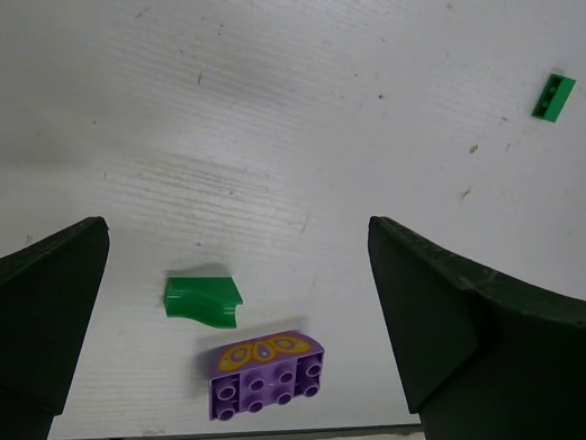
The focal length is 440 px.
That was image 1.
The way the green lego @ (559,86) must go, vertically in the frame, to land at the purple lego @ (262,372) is down.
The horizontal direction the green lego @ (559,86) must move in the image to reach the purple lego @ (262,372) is left.
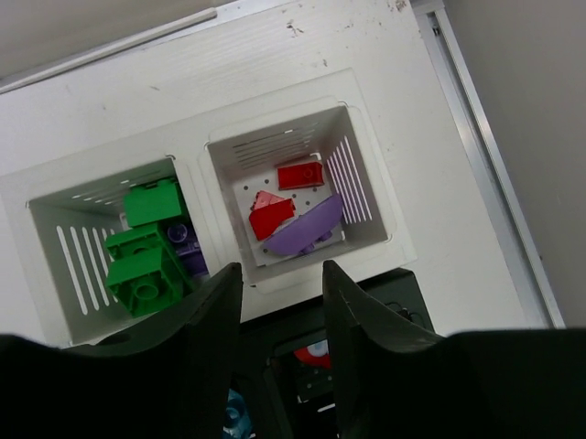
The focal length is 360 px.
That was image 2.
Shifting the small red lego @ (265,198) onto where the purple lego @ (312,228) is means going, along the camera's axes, 3.4cm right, 2.2cm down and 1.3cm back.
